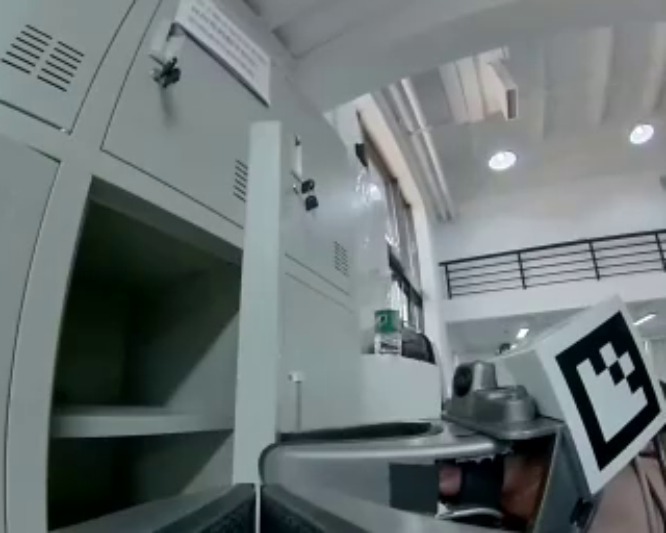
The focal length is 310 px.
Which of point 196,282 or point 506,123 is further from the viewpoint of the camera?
point 506,123

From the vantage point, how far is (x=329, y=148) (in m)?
0.77

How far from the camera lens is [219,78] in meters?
0.43

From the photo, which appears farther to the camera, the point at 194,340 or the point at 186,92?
the point at 194,340

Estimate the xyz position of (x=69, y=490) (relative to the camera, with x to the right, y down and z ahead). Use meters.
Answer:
(-0.471, 0.406, 0.350)

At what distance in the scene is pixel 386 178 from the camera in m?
5.75

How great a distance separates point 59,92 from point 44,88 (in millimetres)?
14

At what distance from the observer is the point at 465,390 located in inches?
7.05

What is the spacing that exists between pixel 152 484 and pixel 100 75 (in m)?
0.60

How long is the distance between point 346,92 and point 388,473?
1852 millimetres

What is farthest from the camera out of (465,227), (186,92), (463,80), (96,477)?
(465,227)

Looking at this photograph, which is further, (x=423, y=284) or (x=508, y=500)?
(x=423, y=284)

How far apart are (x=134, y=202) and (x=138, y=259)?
16.8 centimetres

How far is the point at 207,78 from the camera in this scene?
402mm

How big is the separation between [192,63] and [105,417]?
1.471 ft

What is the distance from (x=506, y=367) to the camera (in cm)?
15.9

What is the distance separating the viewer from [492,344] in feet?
19.50

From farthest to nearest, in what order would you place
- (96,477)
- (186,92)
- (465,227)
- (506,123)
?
1. (465,227)
2. (506,123)
3. (96,477)
4. (186,92)

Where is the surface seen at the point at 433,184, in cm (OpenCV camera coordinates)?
(197.3, -160.9, 634.3)

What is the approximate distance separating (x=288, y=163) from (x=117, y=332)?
0.48 metres

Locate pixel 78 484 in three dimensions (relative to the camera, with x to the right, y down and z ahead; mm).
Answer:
(-464, 401, 369)

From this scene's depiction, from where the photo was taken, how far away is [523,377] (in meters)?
0.14

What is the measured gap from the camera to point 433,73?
14.720 feet
